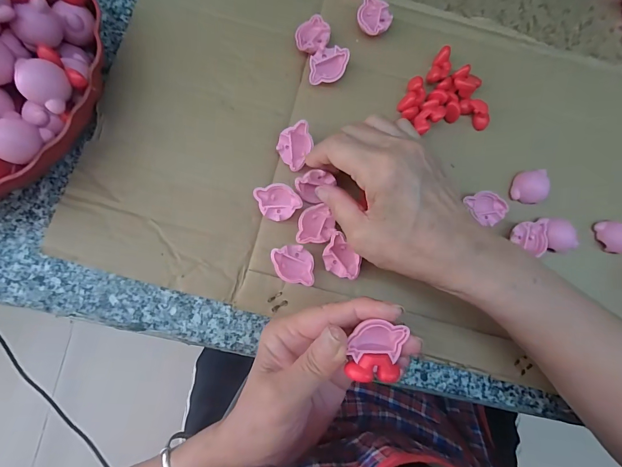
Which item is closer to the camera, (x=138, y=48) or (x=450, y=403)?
(x=138, y=48)

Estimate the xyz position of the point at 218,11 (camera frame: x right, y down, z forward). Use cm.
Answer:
(-7.8, -18.8, 27.8)

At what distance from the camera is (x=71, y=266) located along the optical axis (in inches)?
10.16

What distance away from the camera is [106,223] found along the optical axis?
25.5 centimetres

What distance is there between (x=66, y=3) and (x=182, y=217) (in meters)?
0.17

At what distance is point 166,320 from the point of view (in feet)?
0.85

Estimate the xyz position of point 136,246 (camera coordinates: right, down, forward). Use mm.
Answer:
(-135, 10, 255)

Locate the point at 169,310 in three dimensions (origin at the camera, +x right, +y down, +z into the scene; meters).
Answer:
(-0.111, 0.061, 0.259)

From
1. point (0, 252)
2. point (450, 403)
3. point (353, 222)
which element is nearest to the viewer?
point (353, 222)

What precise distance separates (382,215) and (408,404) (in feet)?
0.79

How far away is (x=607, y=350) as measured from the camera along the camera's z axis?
189mm

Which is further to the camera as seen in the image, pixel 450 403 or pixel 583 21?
pixel 450 403

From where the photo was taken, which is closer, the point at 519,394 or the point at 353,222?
the point at 353,222

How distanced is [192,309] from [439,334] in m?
0.20

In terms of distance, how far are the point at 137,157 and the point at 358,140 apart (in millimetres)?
178

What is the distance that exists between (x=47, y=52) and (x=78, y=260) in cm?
14.3

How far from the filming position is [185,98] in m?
0.27

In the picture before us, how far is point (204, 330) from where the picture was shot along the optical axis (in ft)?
0.85

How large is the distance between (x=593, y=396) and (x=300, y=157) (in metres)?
0.24

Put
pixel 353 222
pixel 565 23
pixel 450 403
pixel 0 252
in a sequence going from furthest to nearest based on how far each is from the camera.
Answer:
pixel 450 403 → pixel 565 23 → pixel 0 252 → pixel 353 222

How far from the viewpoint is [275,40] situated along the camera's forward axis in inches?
11.14

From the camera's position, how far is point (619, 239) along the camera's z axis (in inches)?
10.74

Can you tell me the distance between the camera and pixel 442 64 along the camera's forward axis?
0.28m
